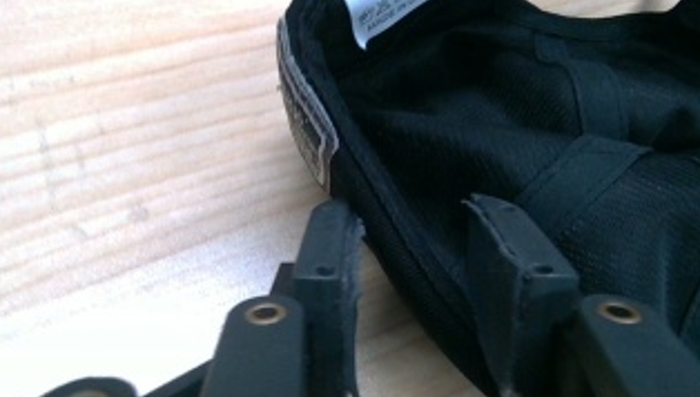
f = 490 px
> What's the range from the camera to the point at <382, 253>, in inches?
Roughly 3.8 in
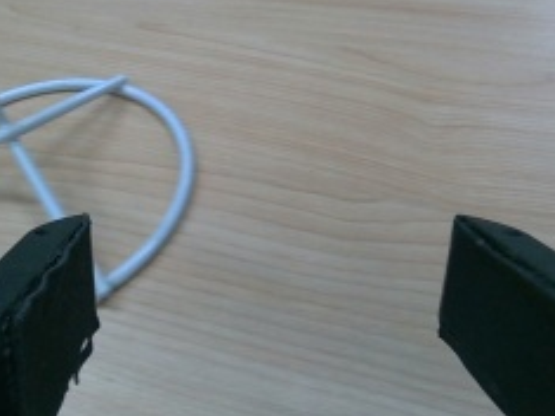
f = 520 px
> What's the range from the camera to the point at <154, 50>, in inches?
Roughly 10.6 in
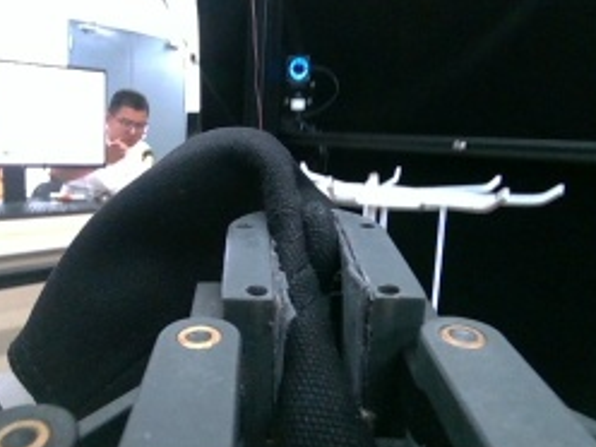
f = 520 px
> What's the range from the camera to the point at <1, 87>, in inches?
Roughly 66.8 in
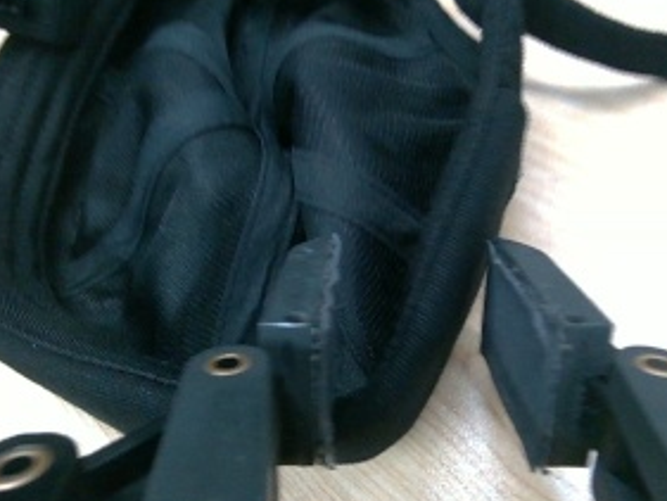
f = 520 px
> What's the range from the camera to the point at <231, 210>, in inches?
Roughly 5.9 in
